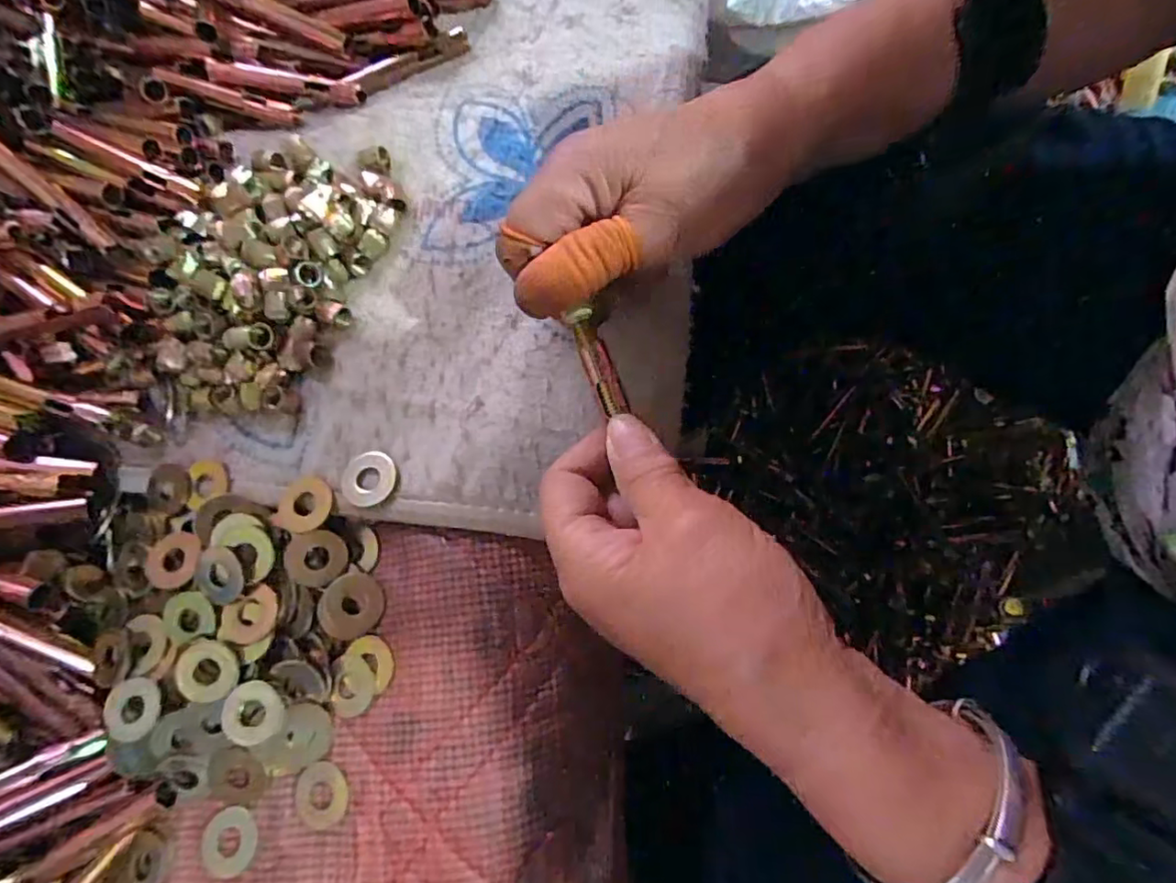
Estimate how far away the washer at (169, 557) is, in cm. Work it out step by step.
Opposite edges: (172, 532), (172, 590)
Physical span ≈ 2.6 cm
Span in the image = 590 - 532 = 58 px
Focal length ≈ 580 px
Depth = focal length · physical span / span in the image = 580 · 2.6 / 58 = 26.0 cm
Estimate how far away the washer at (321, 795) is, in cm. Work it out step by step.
Opposite edges: (322, 760), (321, 830)
Physical span ≈ 2.8 cm
Span in the image = √((322 - 321)² + (830 - 760)²) = 70 px
Depth = focal length · physical span / span in the image = 580 · 2.8 / 70 = 23.2 cm
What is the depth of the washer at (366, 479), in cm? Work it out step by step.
Opposite edges: (369, 451), (369, 509)
Physical span ≈ 2.5 cm
Span in the image = 509 - 451 = 58 px
Depth = focal length · physical span / span in the image = 580 · 2.5 / 58 = 25.0 cm
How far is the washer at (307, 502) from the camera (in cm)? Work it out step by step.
Opposite edges: (277, 505), (333, 505)
Physical span ≈ 2.5 cm
Span in the image = 333 - 277 = 56 px
Depth = focal length · physical span / span in the image = 580 · 2.5 / 56 = 25.9 cm
